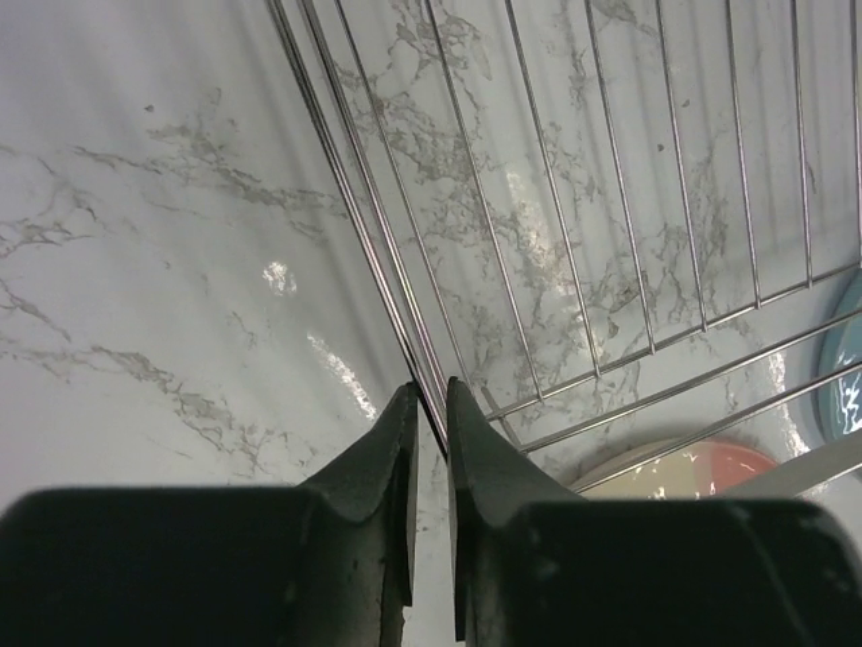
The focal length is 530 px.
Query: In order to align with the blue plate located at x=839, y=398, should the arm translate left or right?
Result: right
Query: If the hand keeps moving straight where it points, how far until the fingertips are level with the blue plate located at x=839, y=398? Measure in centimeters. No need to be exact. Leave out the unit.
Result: 8
